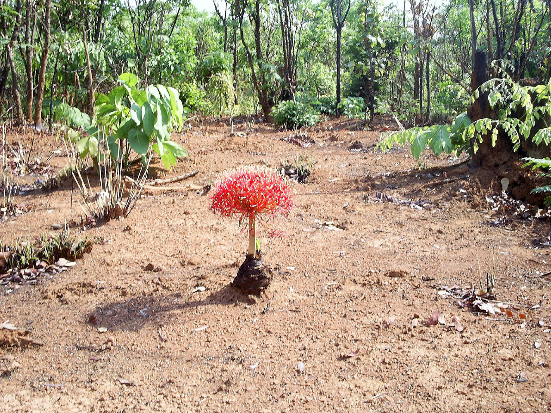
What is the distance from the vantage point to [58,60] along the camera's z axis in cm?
997

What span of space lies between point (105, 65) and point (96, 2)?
1346 mm

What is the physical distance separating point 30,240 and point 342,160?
4540 mm

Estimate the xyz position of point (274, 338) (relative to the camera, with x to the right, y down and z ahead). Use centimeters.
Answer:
(-1, 77, 286)

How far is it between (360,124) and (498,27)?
3.54 metres

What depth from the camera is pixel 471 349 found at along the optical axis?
264cm

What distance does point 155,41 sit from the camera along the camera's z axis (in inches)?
420

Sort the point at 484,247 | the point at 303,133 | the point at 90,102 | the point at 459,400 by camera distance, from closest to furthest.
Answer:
the point at 459,400 → the point at 484,247 → the point at 90,102 → the point at 303,133

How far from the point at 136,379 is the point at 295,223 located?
97.0 inches

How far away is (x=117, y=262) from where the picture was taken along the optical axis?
3834 mm

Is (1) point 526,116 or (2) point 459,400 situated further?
(1) point 526,116

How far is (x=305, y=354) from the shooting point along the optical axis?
271 cm

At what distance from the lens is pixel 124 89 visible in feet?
17.6

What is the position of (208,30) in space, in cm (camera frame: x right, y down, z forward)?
(-276, -724, 2017)

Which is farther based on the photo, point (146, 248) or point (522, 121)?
point (522, 121)

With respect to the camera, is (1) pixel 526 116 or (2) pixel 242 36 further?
(2) pixel 242 36

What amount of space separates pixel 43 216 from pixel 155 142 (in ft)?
6.05

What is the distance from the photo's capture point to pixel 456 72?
1449 centimetres

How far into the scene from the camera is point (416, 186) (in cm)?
564

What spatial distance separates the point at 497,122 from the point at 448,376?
3.41m

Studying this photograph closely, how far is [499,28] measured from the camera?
8.98m

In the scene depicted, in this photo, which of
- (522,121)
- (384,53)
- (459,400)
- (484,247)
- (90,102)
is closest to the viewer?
(459,400)

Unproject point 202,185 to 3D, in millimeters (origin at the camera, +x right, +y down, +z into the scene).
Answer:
(-878, -253, 5934)
